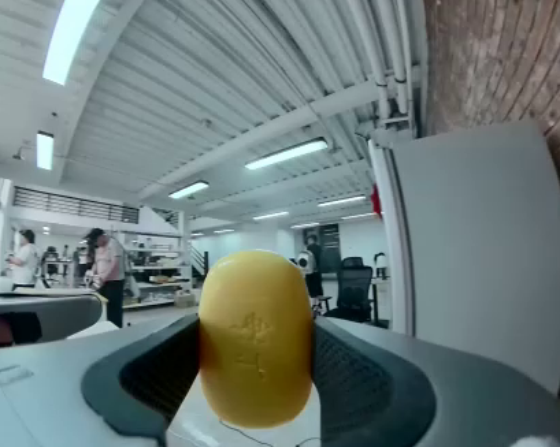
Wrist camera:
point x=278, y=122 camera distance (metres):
2.14
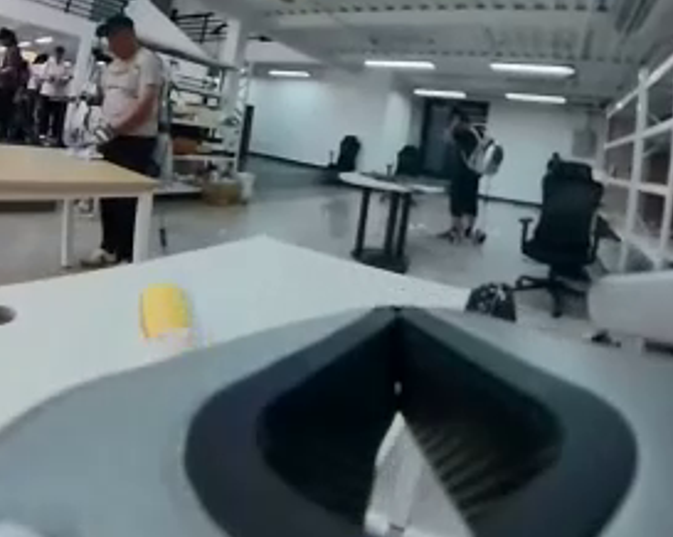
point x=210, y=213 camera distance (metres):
3.80
